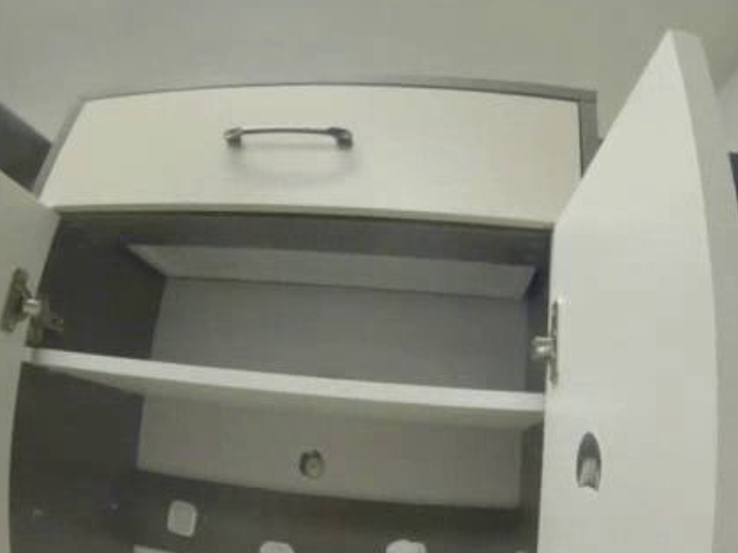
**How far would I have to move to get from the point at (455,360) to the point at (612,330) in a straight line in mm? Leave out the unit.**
417

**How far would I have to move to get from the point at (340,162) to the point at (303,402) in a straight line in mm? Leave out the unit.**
232

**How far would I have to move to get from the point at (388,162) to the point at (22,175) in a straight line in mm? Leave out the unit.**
698

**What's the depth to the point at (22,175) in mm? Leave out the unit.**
800

